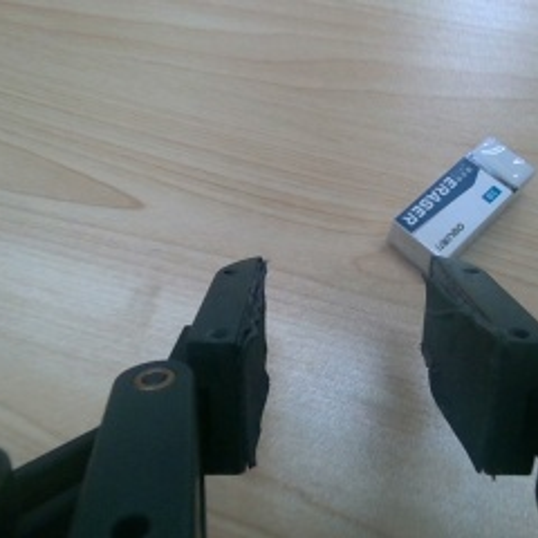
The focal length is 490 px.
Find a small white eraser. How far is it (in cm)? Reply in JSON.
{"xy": [458, 207], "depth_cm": 12.9}
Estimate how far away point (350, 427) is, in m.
0.115
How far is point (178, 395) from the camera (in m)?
0.064
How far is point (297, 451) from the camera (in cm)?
11.2
